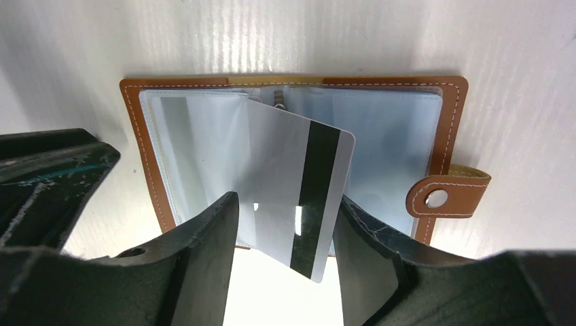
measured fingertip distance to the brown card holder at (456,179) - 8 cm
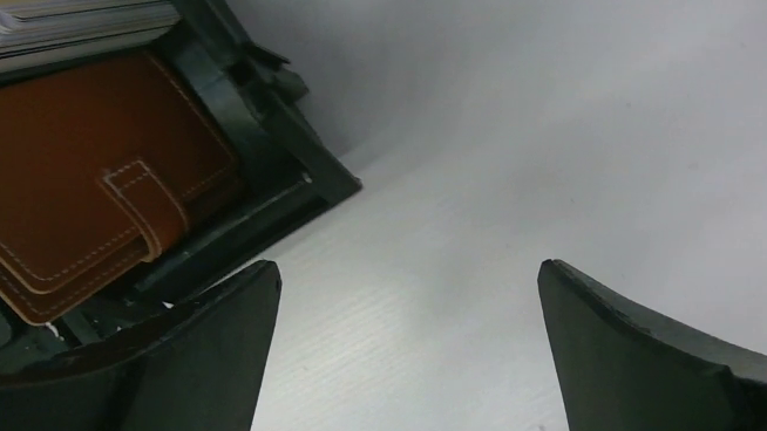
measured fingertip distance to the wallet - 14 cm
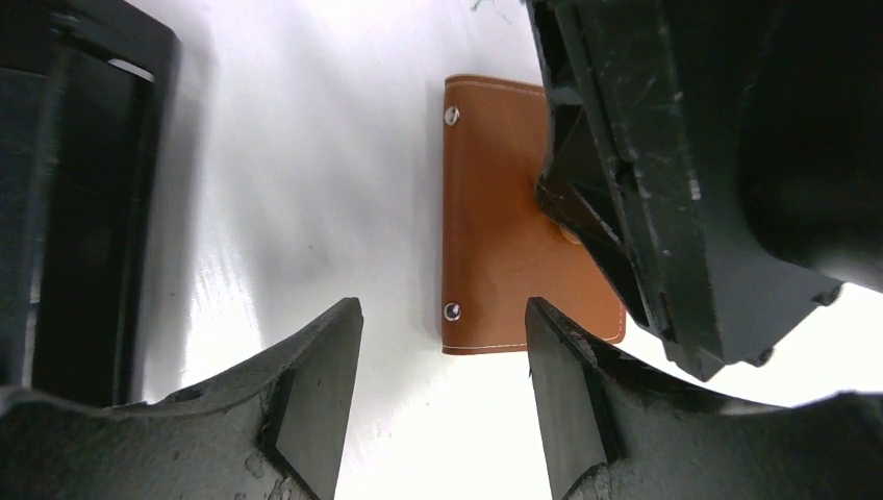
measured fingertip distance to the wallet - 4 cm
